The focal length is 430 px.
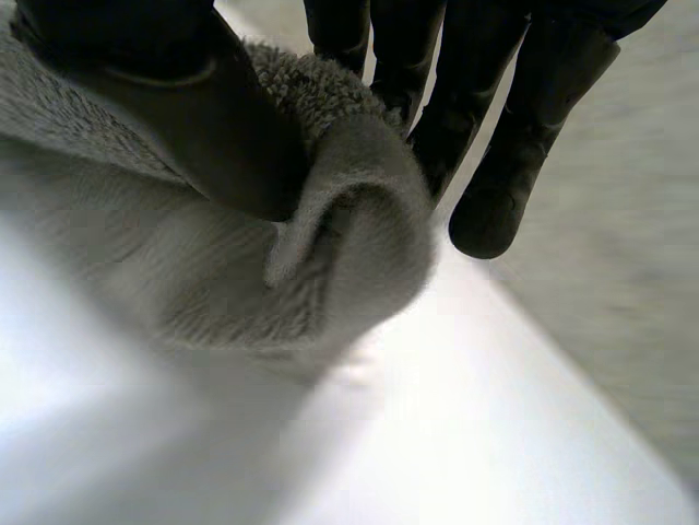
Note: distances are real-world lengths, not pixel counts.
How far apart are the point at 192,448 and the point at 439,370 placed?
0.803 ft

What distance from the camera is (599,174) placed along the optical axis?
0.60 m

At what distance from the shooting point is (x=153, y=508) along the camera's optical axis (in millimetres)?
174

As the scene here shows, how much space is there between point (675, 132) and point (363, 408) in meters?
0.55

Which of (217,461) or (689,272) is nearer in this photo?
(217,461)

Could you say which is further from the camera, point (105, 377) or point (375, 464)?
point (375, 464)

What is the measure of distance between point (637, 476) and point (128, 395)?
56.7 centimetres

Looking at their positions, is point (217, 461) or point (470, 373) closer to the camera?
point (217, 461)

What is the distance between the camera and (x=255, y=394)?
244 millimetres

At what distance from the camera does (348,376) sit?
0.31m

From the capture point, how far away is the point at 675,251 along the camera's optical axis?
22.10 inches

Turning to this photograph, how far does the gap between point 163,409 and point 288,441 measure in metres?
0.07

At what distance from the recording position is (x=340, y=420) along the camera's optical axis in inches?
10.69

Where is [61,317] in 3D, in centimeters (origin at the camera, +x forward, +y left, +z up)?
(20.4, 13.6, -2.8)

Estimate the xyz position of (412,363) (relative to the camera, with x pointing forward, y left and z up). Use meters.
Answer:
(0.370, -0.057, -0.090)

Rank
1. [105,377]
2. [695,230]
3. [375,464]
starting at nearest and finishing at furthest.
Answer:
[105,377] → [375,464] → [695,230]

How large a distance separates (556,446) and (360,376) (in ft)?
0.80

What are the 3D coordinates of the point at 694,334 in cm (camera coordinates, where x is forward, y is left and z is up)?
(56.0, -45.8, -9.9)

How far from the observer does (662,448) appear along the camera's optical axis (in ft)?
1.95

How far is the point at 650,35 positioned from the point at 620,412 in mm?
514

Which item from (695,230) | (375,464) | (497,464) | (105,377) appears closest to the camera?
(105,377)

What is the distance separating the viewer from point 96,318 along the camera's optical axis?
21.4 cm

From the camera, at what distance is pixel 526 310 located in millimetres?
670
